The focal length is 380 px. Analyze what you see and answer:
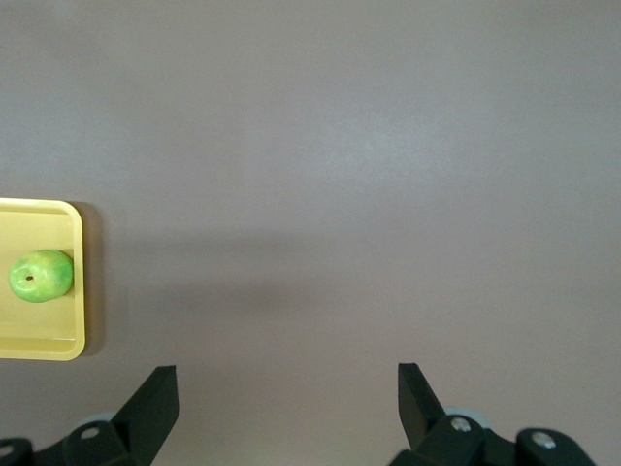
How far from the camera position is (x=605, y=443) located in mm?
650

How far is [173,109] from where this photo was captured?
590 millimetres

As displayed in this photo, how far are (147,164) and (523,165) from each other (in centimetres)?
60.2

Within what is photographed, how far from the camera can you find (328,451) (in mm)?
659

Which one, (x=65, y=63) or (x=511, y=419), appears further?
(x=511, y=419)

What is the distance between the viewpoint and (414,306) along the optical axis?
62.4cm

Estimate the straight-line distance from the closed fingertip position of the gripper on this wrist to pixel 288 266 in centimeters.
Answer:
45.6

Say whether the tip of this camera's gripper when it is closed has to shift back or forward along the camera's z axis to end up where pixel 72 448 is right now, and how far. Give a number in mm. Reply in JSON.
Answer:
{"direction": "back", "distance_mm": 66}

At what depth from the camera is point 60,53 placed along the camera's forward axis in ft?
1.91

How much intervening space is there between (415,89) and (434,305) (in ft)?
1.14

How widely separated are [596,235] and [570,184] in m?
0.10

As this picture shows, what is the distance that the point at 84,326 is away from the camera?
0.62 m

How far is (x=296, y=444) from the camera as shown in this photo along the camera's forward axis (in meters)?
0.66

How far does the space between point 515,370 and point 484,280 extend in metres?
0.17

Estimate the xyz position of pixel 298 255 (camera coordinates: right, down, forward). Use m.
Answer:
(-0.023, 0.035, 0.616)

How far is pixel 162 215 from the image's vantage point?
611mm

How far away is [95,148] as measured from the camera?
59.9 cm

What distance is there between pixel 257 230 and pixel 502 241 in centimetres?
39.9

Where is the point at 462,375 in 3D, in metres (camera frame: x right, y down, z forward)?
(0.256, 0.240, 0.638)

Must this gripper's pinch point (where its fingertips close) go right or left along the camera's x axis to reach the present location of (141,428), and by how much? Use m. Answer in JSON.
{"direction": "left", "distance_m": 0.043}

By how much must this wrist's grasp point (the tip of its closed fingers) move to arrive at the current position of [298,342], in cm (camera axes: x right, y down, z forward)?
(-1.3, 12.2, 47.1)

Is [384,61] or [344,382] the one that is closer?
[384,61]

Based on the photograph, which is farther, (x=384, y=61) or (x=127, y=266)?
(x=127, y=266)

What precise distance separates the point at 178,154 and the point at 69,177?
0.602ft

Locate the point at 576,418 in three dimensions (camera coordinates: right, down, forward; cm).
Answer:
(45.8, 32.0, 64.5)
